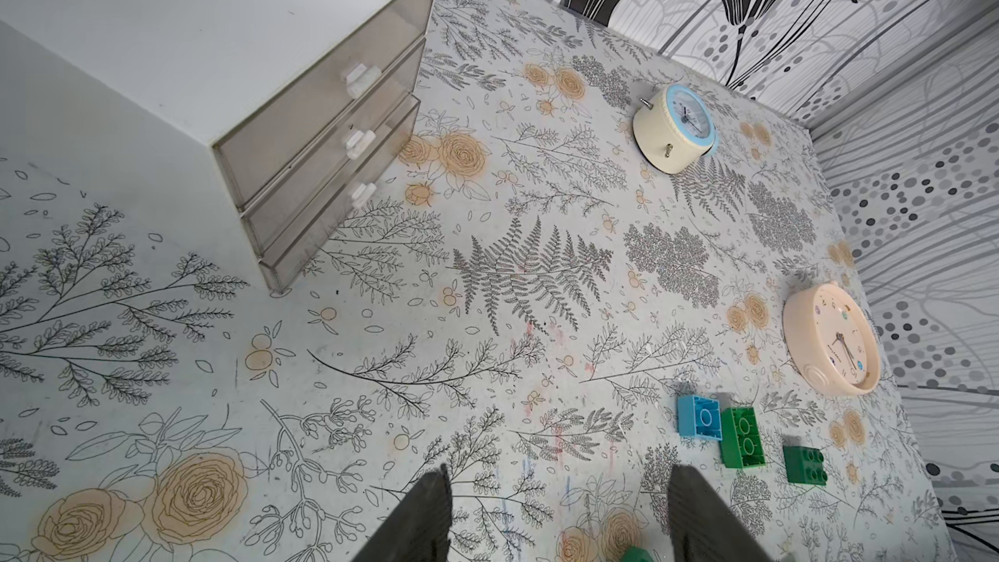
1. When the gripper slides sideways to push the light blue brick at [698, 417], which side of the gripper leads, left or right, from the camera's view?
right
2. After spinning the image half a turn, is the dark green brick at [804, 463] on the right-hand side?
no
